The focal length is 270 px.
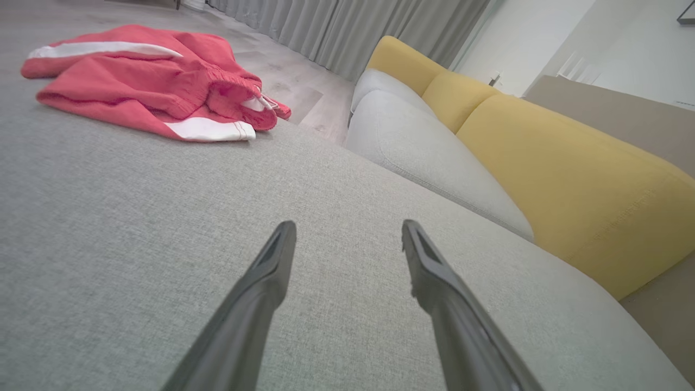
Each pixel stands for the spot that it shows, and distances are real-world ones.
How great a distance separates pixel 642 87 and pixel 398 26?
8.769ft

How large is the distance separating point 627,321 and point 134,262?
73.9 cm

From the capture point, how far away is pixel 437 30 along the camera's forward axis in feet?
10.55

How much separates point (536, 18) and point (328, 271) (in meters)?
2.70

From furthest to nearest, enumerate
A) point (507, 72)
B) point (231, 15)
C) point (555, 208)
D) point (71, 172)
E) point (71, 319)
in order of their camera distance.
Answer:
point (231, 15), point (507, 72), point (555, 208), point (71, 172), point (71, 319)

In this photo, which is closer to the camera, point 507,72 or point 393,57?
point 507,72

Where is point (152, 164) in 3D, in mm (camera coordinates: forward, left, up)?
(216, 163, 36)

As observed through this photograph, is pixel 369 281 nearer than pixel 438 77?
Yes

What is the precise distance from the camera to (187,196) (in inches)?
8.11

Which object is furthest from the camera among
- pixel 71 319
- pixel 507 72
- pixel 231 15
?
pixel 231 15

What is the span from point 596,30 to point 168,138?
230.4 centimetres

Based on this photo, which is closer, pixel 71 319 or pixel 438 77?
pixel 71 319

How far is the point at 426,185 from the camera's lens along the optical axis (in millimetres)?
672

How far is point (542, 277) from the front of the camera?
39.3 cm

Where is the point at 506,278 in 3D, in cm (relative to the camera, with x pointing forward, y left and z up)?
(33.4, -20.1, -9.1)

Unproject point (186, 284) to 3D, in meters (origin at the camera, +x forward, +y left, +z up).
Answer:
(0.160, 0.099, -0.047)

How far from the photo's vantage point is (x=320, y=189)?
0.966 ft

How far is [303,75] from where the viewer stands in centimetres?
249.1

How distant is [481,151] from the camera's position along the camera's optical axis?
1.31 m

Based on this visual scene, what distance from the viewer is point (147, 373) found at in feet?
0.41

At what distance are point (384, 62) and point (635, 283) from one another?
2.59 m

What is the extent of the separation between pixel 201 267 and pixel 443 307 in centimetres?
15.8

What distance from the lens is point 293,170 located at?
304 mm
